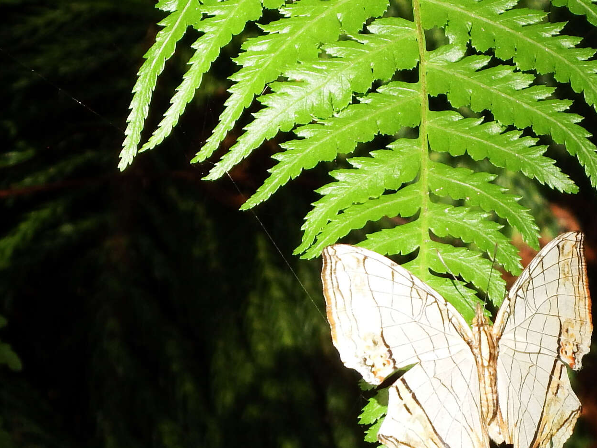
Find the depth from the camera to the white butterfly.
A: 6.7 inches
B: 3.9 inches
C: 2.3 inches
A

